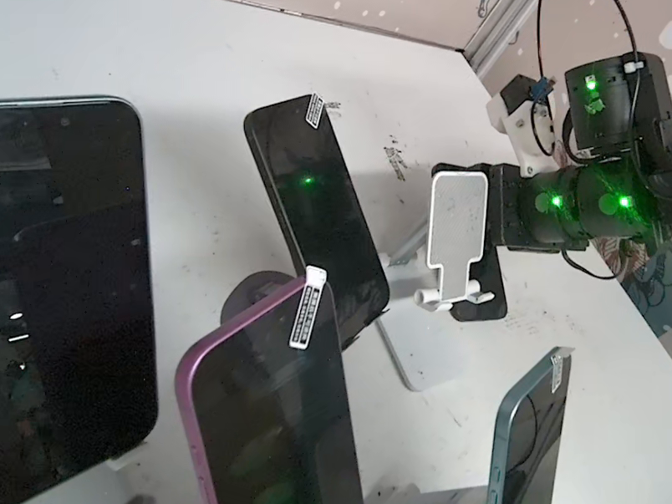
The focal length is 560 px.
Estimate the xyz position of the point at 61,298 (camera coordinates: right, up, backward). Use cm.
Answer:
(-10.1, -1.5, -24.0)

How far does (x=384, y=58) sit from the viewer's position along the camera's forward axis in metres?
0.733

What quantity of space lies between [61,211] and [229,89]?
34.2 cm

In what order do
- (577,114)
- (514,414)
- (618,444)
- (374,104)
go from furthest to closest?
1. (374,104)
2. (618,444)
3. (577,114)
4. (514,414)

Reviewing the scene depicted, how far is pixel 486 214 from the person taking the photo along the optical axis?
0.443 meters

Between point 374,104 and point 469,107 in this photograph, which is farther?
point 469,107

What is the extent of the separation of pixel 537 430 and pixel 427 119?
0.482 metres

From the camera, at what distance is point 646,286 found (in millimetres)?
742

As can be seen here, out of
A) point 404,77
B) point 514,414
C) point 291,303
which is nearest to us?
point 291,303

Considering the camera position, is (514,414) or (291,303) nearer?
(291,303)

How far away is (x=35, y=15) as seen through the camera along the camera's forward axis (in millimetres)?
485

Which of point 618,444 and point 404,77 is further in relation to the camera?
point 404,77

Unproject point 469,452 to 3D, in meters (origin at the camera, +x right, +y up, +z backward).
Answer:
(0.106, -0.143, -0.440)

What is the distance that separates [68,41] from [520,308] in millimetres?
464

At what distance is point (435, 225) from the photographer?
0.412 meters

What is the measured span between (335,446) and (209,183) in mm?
267

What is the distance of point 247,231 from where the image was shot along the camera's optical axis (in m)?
0.460

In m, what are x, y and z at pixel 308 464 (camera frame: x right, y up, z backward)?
(-0.008, -0.080, -0.247)

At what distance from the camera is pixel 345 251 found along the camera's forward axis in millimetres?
378

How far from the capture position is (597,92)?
0.373 meters

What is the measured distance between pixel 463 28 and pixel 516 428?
2.479 ft

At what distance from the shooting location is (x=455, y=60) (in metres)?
0.844

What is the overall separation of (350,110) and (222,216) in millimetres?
228
